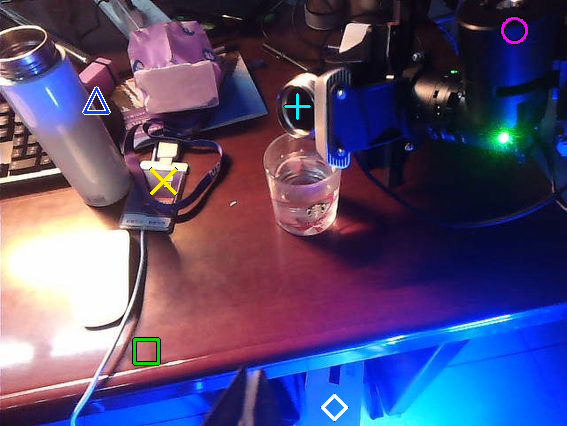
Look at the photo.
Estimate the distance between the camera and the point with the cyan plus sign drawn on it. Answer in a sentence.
The point with the cyan plus sign drawn on it is at a depth of 347mm.
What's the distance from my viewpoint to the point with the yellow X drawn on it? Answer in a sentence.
The camera depth at the point with the yellow X drawn on it is 500mm.
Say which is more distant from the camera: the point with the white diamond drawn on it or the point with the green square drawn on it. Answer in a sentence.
Of the point with the white diamond drawn on it and the point with the green square drawn on it, the camera is farther from the point with the white diamond drawn on it.
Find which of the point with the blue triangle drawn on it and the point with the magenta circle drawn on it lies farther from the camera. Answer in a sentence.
For the point with the blue triangle drawn on it versus the point with the magenta circle drawn on it, the deeper object is the point with the blue triangle drawn on it.
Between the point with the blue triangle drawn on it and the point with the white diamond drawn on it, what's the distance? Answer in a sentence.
Between the point with the blue triangle drawn on it and the point with the white diamond drawn on it, the distance is 770mm.
